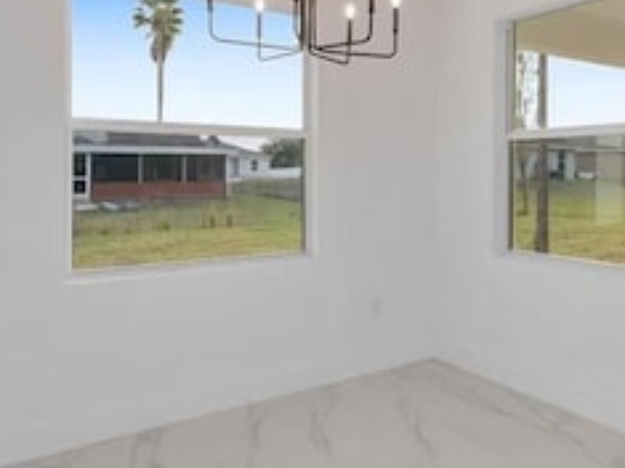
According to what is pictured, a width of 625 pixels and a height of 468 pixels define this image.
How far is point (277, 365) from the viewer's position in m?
3.96

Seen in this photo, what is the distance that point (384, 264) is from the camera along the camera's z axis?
4234 mm

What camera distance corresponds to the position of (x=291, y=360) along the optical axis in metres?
4.00

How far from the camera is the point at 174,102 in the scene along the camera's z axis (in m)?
3.71

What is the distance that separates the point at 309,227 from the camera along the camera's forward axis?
4061 millimetres

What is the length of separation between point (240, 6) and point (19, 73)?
3.76 feet

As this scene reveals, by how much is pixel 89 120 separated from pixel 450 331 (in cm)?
240

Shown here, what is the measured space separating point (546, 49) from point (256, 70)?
67.1 inches

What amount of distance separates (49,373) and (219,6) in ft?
6.53

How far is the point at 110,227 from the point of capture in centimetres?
362

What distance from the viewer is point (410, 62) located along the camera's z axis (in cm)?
417

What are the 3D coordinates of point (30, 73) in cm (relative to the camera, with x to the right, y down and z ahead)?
(-118, -75, 330)

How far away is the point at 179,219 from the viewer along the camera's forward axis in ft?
12.4

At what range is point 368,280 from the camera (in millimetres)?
4196

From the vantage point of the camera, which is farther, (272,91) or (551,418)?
(272,91)

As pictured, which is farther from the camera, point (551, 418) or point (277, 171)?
point (277, 171)

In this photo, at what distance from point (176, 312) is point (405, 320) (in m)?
1.41

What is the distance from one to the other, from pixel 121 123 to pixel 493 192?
2048mm

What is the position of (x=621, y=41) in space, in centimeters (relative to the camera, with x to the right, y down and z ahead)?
(162, -102, 305)

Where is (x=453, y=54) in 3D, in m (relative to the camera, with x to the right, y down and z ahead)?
(0.94, -1.19, 4.09)
